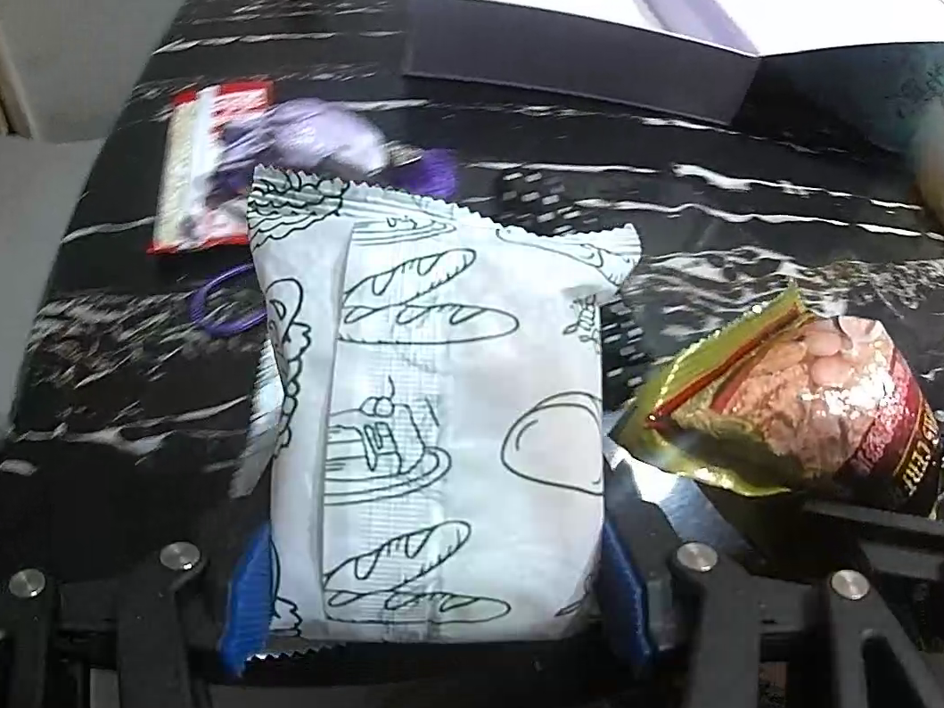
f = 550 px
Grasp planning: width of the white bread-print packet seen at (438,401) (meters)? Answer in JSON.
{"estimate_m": 0.058}
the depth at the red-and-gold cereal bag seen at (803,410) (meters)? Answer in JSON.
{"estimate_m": 0.100}
